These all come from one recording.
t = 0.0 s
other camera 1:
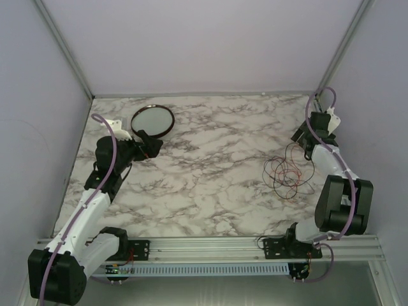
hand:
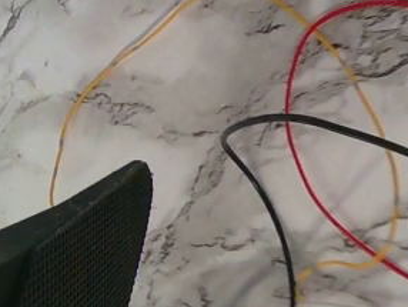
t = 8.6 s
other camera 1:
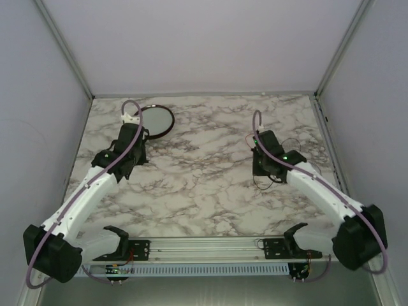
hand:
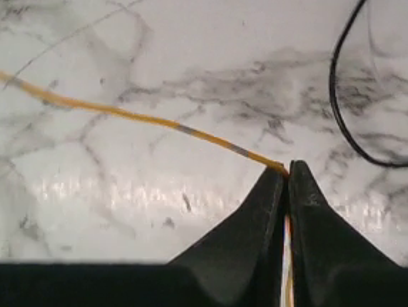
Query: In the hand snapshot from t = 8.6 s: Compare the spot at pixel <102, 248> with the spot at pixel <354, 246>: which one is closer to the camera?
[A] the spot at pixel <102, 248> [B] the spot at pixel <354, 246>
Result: [B] the spot at pixel <354, 246>
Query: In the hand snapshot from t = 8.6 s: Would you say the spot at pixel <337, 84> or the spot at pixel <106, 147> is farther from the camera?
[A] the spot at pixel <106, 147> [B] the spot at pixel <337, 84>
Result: [A] the spot at pixel <106, 147>
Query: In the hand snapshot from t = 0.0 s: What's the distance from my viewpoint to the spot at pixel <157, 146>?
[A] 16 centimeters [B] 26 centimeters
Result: [B] 26 centimeters
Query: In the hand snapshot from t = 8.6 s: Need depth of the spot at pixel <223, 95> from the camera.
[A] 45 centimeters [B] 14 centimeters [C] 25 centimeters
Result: [C] 25 centimeters
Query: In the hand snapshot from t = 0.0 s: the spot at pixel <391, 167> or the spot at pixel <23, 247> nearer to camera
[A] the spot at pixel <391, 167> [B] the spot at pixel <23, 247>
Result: [B] the spot at pixel <23, 247>
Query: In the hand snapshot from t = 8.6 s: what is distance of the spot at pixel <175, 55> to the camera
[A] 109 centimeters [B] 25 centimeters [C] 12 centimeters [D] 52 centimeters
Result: [B] 25 centimeters
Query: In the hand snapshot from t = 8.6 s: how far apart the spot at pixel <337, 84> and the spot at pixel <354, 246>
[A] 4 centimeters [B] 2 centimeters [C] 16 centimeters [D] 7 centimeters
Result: [C] 16 centimeters
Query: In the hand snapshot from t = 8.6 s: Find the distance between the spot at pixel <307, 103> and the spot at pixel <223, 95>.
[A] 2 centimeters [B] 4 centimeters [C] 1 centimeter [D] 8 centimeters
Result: [B] 4 centimeters
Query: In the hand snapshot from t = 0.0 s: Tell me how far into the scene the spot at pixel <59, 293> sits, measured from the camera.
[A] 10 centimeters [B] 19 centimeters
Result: [A] 10 centimeters
